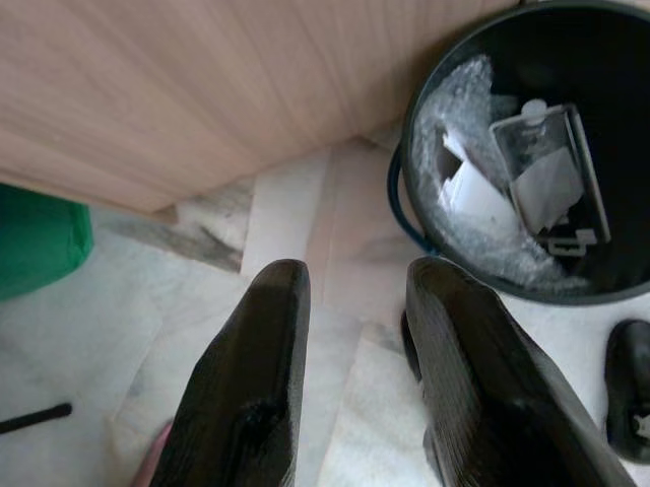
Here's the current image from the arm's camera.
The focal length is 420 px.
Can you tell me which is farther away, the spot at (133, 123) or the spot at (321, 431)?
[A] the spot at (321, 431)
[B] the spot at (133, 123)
A
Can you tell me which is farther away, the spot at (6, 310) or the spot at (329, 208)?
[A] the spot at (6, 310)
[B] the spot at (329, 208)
A
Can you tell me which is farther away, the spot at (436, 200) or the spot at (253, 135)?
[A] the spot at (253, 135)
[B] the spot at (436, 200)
A
